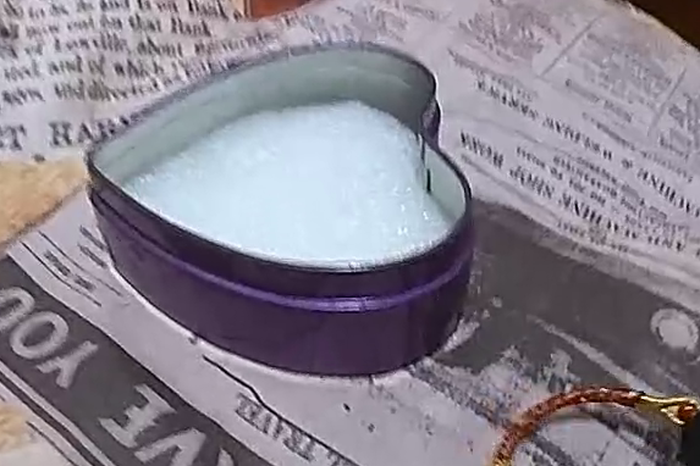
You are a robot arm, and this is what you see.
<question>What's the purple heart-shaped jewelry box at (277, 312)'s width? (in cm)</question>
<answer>It measures about 9.0 centimeters.</answer>
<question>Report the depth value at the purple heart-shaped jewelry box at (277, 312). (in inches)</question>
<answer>6.6 inches or so.</answer>
